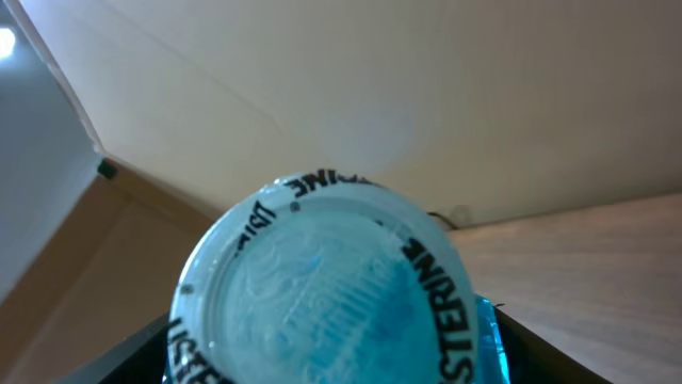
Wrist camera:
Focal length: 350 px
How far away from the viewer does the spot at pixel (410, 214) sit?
3.0 inches.
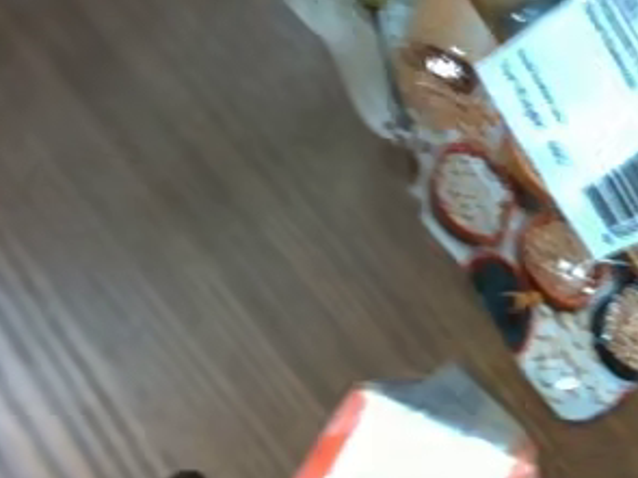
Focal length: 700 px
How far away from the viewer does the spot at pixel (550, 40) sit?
4.9 inches.
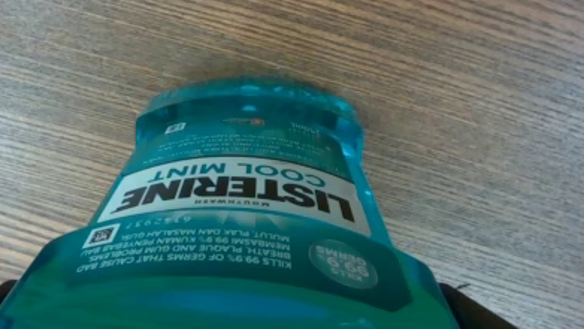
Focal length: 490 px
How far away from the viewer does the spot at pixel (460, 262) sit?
8.6 inches.
